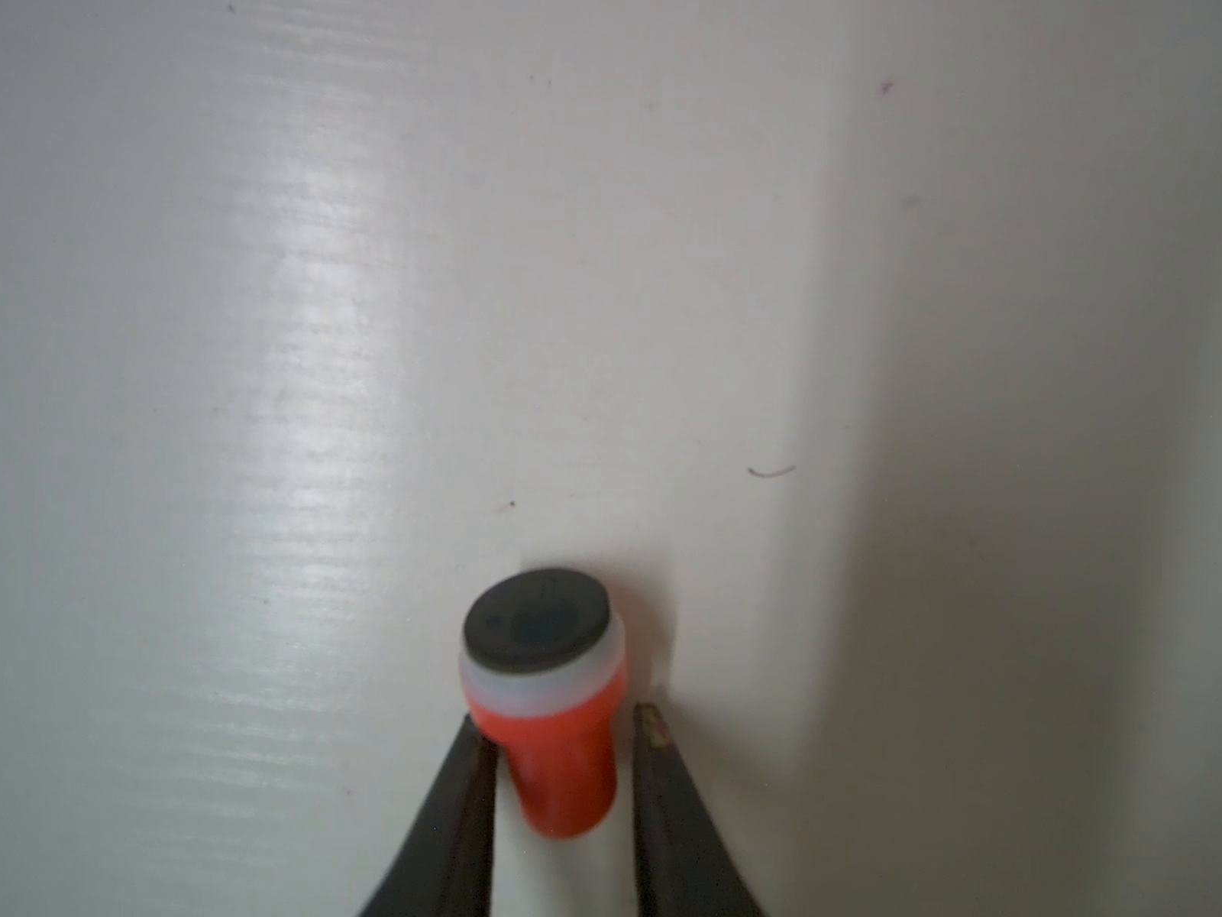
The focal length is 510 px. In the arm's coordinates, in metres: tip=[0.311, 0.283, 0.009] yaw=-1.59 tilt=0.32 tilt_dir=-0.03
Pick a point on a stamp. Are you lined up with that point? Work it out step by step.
Stamp: pixel (552, 763)
Going straight down, the gripper lands at: (567, 742)
Error right in the image: about -0.003 m
Error up in the image: about 0.006 m (measured in the arm's xy plane; from this camera angle, the point appears below the landing spot)
Image right, in the arm's axes = (cos(yaw), sin(yaw)) = (cos(-1.59), sin(-1.59)) = (-0.019, -1.000)
Image up, in the arm's axes = (-sin(yaw), cos(yaw)) = (1.000, -0.019)
Move = error right * image right + error up * image up = -0.003 * (-0.019, -1.000) + 0.006 * (1.000, -0.019) = (0.006, 0.003) m
Target = tip + move = (0.311, 0.283) + (0.006, 0.003) = (0.317, 0.286) m
Distance to move = sqrt(0.006^2 + 0.003^2) = 0.007 m
Lined up (within 0.02 m)? 0.007 < 0.02, so yes
